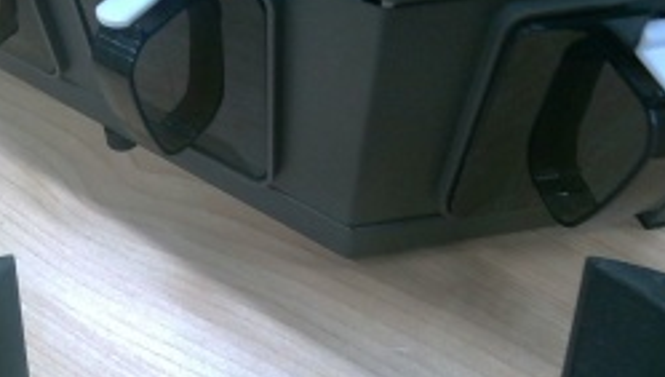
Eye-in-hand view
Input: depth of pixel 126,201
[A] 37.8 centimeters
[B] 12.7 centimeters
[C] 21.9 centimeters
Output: C
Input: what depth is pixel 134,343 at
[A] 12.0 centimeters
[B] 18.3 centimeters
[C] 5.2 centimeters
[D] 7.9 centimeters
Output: B
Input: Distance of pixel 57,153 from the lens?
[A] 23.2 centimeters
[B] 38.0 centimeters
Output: A
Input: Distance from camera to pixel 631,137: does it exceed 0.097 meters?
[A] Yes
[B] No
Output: A
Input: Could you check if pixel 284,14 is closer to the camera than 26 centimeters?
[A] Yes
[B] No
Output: A
